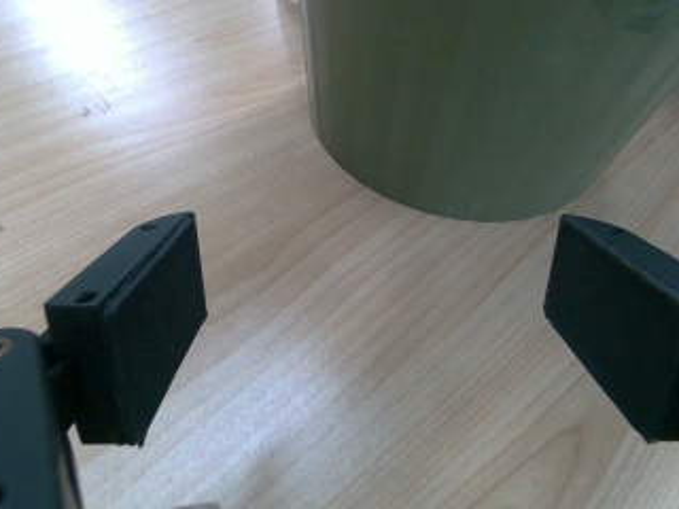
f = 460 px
The spot at (461, 261) is how far from the camera? -> roughly 19.7 centimeters
Find the depth of the spot at (308, 22). -> roughly 18.8 centimeters
For this photo, is the spot at (510, 372) or the spot at (675, 187) closer to the camera? -> the spot at (510, 372)
Estimate the camera's range to the spot at (527, 427). -> roughly 15.7 centimeters
Please tell me the depth of the spot at (219, 314) as seen from the camera. -> roughly 17.7 centimeters
